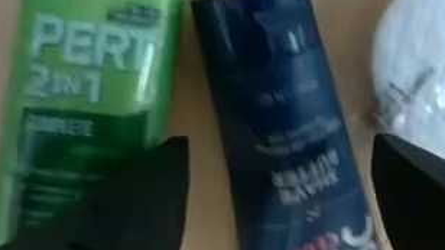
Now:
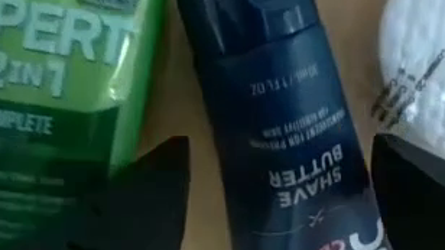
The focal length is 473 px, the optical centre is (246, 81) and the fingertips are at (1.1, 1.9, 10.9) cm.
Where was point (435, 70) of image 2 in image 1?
[421, 85]
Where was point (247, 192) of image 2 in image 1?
[251, 190]
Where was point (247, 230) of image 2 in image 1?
[251, 223]
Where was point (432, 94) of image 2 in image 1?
[418, 106]
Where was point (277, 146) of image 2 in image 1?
[280, 150]
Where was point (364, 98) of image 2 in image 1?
[358, 107]
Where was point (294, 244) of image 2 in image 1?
[292, 236]
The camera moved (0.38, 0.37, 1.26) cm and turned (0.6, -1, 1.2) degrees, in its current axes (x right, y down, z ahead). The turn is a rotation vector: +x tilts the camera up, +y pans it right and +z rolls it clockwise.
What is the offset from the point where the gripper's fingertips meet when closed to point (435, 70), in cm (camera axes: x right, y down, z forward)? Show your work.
In image 1: (421, 85)
Lens distortion: small
Without the rotation = (421, 85) rotated by (-0.6, 1, -1.2) degrees = (431, 86)
Shift in y = 86 − 70 = 16 px
Pixels from centre = 86 − 81 = 5 px
Depth = (focal length × move down − pixels from centre × move ahead) / shift = (473 × 0.37 − 5 × 1.26) / 16 = (175.01 − 6.3) / 16 = 168.71 / 16 = 10.5 cm
Right of the camera = (x − centre x) × depth / focal length = (435 − 246) × 10.5 / 473 = 4.2 cm
Down from the camera = (y − centre y) × depth / focal length = (70 − 81) × 10.5 / 473 = -0.2 cm
Offset = (right, down, depth) − fingertips = (4.2, -0.2, 10.5) − (1.1, 1.9, 10.9) = (3.1, -2.1, -0.4) cm
Would the fingertips close on that exact spot? no
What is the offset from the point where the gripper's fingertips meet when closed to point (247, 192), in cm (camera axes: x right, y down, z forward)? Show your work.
In image 1: (251, 190)
Lens distortion: small
Without the rotation = (251, 190) rotated by (-0.6, 1, -1.2) degrees = (262, 195)
Shift in x = 262 − 247 = 15 px
Pixels from centre = 262 − 246 = 16 px
Depth = (focal length × move right − pixels from centre × move ahead) / shift = (473 × 0.38 − 16 × 1.26) / 15 = (179.74 − 20.16) / 15 = 159.58 / 15 = 10.6 cm
Right of the camera = (x − centre x) × depth / focal length = (247 − 246) × 10.6 / 473 = 0.0 cm
Down from the camera = (y − centre y) × depth / focal length = (192 − 81) × 10.6 / 473 = 2.5 cm
Offset = (right, down, depth) − fingertips = (0.0, 2.5, 10.6) − (1.1, 1.9, 10.9) = (-1.1, 0.6, -0.3) cm
Would the fingertips close on that exact spot? yes
